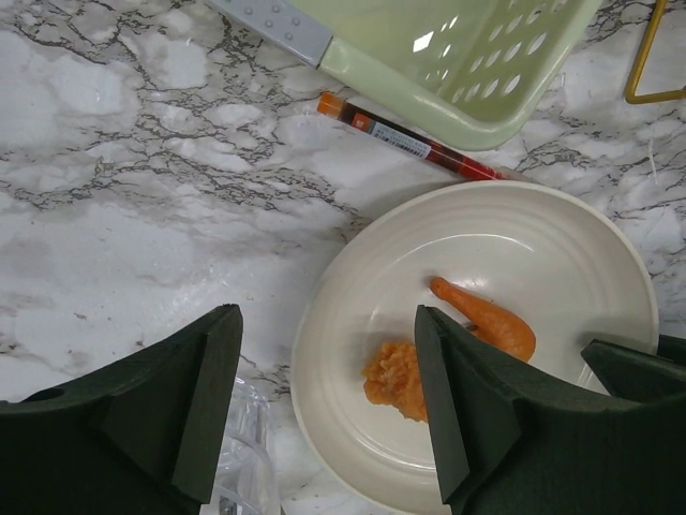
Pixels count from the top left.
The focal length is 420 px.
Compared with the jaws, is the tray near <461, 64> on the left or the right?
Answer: right
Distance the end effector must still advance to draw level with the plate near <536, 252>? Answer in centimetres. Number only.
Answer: 7.3
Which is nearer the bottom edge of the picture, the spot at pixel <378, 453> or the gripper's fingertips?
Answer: the spot at pixel <378, 453>
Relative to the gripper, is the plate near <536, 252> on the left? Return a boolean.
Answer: false
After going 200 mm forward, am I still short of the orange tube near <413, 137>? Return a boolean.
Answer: false
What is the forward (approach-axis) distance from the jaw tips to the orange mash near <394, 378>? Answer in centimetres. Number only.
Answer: 0.9
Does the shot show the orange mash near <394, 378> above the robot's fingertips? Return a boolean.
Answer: false
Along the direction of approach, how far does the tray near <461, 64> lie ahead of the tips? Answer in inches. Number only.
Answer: 4.7
